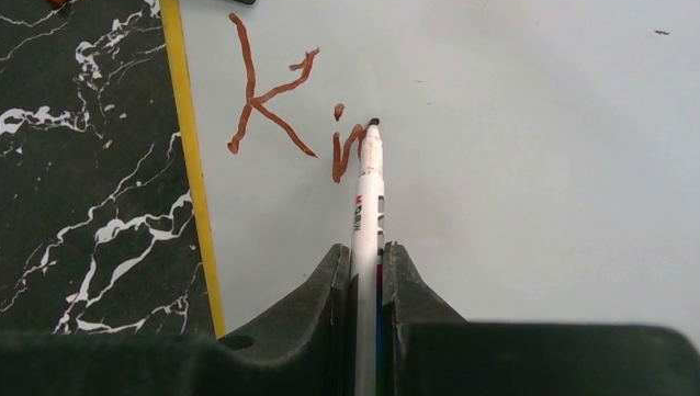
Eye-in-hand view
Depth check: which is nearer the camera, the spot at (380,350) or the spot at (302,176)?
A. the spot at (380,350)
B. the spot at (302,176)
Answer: A. the spot at (380,350)
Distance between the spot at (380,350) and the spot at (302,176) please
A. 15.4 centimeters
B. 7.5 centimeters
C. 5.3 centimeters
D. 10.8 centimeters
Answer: D. 10.8 centimeters
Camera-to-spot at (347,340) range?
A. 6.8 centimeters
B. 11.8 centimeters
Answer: B. 11.8 centimeters
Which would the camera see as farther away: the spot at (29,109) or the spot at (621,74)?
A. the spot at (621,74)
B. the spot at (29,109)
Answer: B. the spot at (29,109)
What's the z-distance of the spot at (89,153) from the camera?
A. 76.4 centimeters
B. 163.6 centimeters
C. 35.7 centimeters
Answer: C. 35.7 centimeters
